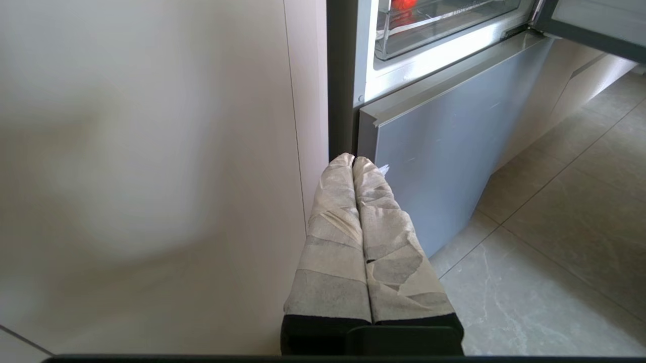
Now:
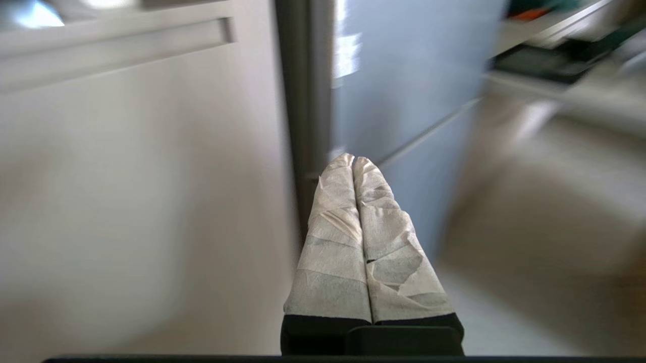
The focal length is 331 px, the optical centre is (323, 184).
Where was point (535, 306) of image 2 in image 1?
[583, 276]
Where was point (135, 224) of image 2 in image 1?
[156, 124]
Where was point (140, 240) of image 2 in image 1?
[163, 145]
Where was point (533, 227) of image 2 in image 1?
[592, 194]
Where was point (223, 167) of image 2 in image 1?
[256, 72]
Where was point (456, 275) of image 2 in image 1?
[498, 236]
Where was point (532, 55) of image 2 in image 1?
out of view
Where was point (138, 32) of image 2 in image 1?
out of view
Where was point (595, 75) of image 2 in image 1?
out of view
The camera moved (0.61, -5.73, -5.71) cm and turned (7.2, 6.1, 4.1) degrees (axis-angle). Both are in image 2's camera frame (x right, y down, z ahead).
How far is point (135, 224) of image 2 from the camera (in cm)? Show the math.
Same point in image 1: (156, 124)
Lens distortion: small
Without the rotation = (156, 124) rotated by (-7.2, -6.1, -4.1) degrees = (109, 178)
Shift in y = 178 - 224 = -46 px
Pixels from centre = 178 - 184 = -6 px
Depth = (focal length · move down - pixels from centre · move ahead) / shift = (331 · (-5.73) - (-6) · (-5.71)) / (-46) = (-1896.63 - 34.26) / (-46) = -1930.89 / (-46) = 42.0 cm
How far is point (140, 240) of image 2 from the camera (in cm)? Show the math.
Same point in image 1: (163, 145)
Lens distortion: small
Without the rotation = (163, 145) rotated by (-7.2, -6.1, -4.1) degrees = (117, 199)
Shift in y = 199 - 240 = -41 px
Pixels from centre = 199 - 184 = 15 px
Depth = (focal length · move down - pixels from centre · move ahead) / shift = (331 · (-5.73) - 15 · (-5.71)) / (-41) = (-1896.63 - (-85.65)) / (-41) = -1810.98 / (-41) = 44.2 cm
